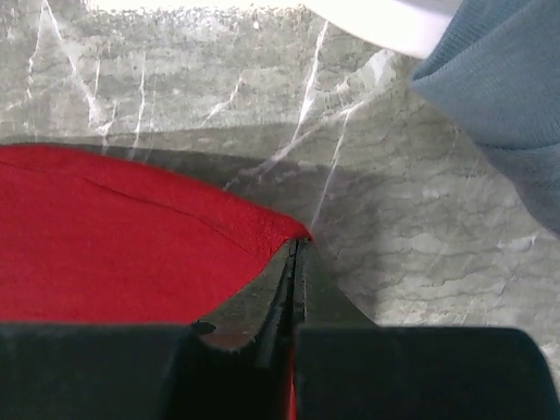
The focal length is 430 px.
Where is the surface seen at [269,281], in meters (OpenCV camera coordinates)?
(-0.002, 0.017, 0.104)

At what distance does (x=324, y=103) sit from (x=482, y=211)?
87 mm

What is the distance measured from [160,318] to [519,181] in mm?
238

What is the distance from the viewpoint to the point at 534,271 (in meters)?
0.195

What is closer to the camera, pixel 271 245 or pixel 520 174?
pixel 520 174

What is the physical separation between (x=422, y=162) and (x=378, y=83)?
0.133 feet

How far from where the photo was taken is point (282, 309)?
88 millimetres

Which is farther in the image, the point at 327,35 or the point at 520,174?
the point at 327,35

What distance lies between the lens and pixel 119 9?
19.2 centimetres

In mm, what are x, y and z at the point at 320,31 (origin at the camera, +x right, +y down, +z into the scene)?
(17, -74, 174)

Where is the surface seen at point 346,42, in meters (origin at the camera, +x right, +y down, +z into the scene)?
(0.027, -0.069, 0.173)

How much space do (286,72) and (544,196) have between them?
0.127 metres

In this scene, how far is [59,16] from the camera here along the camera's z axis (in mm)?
201

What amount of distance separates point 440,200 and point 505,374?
0.565 ft

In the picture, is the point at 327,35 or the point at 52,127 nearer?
the point at 327,35

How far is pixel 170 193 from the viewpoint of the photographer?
223 millimetres

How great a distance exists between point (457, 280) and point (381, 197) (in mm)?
58

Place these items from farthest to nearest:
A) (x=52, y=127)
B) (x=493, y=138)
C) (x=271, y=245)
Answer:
1. (x=52, y=127)
2. (x=271, y=245)
3. (x=493, y=138)

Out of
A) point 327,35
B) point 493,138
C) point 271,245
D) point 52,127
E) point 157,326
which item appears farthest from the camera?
point 52,127

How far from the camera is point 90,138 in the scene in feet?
0.742

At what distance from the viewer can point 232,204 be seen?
0.694 feet

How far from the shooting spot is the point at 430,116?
0.177 meters

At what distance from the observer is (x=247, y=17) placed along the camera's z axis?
0.179 metres
